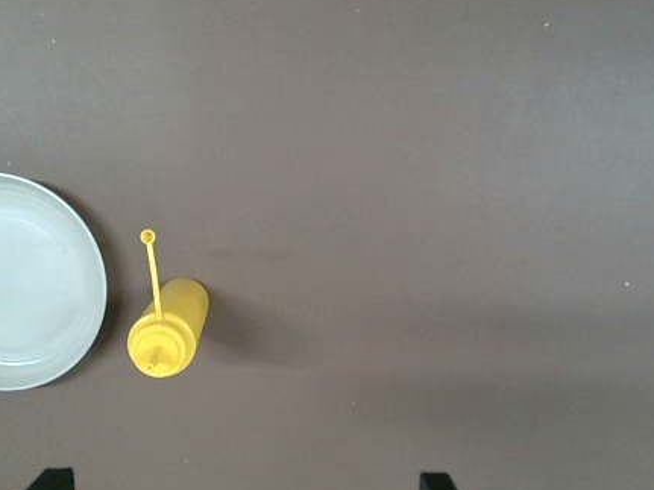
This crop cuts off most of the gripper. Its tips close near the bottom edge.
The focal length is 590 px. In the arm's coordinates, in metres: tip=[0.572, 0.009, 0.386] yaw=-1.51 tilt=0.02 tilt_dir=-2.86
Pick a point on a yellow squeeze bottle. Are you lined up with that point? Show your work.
Yellow squeeze bottle: at (163, 337)
Spot straight below the gripper: (272, 279)
Gap right in the image ≈ -0.075 m
Gap up in the image ≈ -0.019 m
Image right, in the arm's axes = (cos(yaw), sin(yaw)) = (cos(-1.51), sin(-1.51)) = (0.061, -0.998)
Image up, in the arm's axes = (-sin(yaw), cos(yaw)) = (0.998, 0.061)
Move = gap right × image right + gap up × image up = -0.075 × (0.061, -0.998) + (-0.019) × (0.998, 0.061) = (-0.024, 0.074) m
Target = tip + move = (0.572, 0.009) + (-0.024, 0.074) = (0.548, 0.083) m
Length of the move = √((-0.024)² + 0.074²) = 0.078 m
Lined up (within 0.02 m)? 0.078 ≥ 0.02, so no
